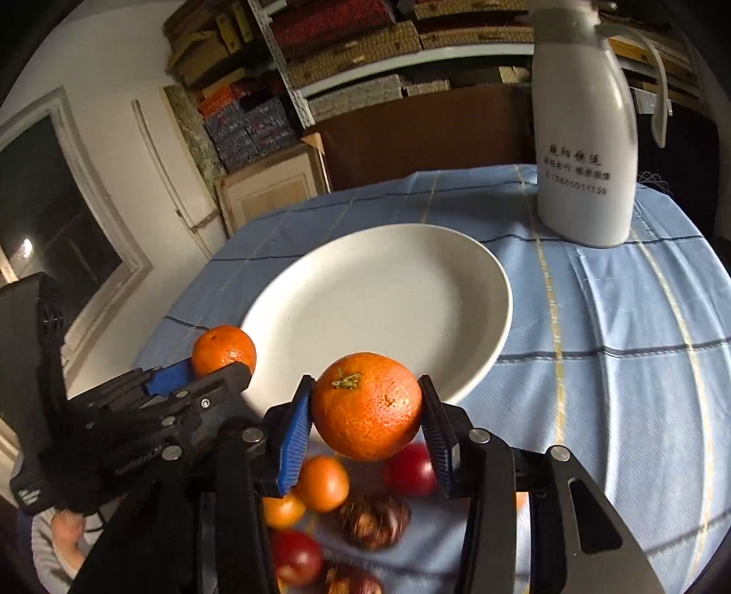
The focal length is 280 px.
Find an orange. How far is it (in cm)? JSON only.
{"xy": [366, 399], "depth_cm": 9.8}
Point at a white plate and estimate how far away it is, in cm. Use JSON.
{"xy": [422, 295], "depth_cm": 27.3}
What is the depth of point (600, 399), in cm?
14.6
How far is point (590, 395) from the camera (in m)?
0.152
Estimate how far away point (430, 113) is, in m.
0.843
